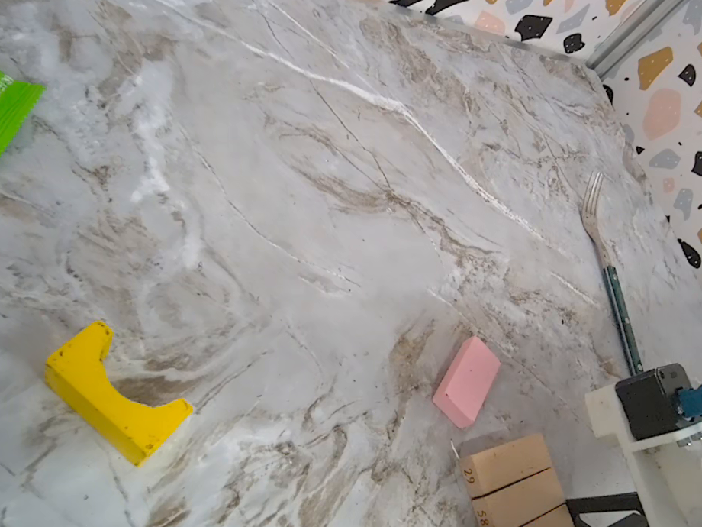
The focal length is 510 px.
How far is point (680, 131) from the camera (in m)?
0.717
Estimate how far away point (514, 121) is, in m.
0.560
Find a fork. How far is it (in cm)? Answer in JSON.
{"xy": [593, 194], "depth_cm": 59.4}
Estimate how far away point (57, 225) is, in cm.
26.9
